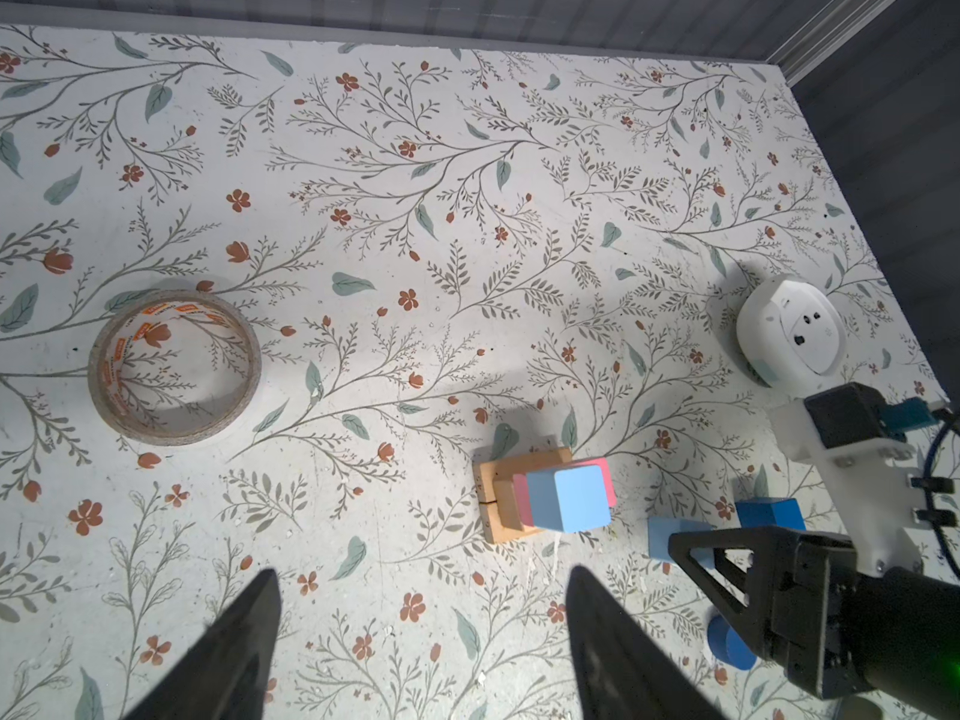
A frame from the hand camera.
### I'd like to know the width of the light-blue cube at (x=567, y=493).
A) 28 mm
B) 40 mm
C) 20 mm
B)

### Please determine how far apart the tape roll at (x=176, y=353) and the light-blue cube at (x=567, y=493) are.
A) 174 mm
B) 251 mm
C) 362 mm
B)

